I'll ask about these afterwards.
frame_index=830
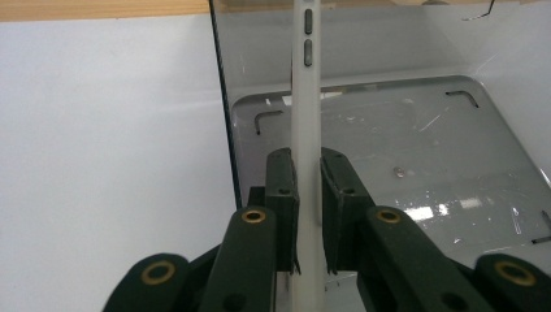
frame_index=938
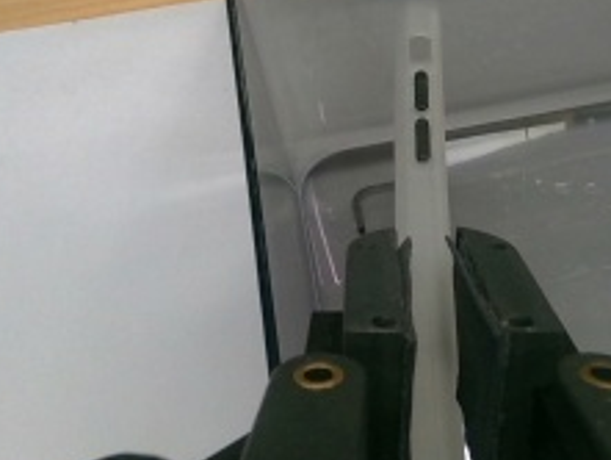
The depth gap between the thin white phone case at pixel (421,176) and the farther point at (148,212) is 11.5 cm.
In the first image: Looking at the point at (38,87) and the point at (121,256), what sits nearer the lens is the point at (121,256).
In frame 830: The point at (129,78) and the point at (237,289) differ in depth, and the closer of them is the point at (237,289).
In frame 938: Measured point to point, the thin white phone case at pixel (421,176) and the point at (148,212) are 13.8 cm apart.
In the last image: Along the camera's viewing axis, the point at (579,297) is 18.1 cm out.
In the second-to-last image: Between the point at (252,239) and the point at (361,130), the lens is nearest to the point at (252,239).
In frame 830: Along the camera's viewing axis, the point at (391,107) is 22.7 cm out.
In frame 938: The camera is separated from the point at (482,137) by 21.8 cm.
